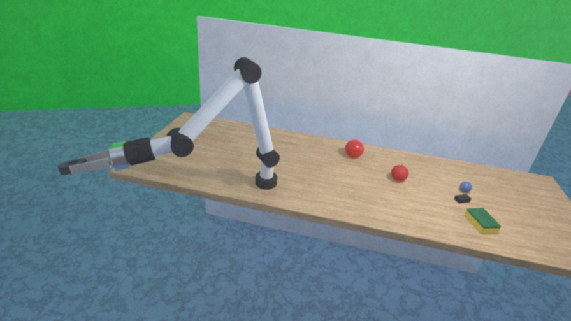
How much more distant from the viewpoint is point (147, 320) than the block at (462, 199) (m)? 0.38 m.
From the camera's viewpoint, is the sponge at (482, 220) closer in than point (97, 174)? Yes.
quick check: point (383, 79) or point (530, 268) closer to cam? Point (530, 268).
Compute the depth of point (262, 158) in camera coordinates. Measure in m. 1.14 m.
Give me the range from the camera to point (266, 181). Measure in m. 1.17 m.
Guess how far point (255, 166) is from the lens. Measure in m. 1.31 m.
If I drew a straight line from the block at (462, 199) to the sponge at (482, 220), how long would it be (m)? 0.13 m.
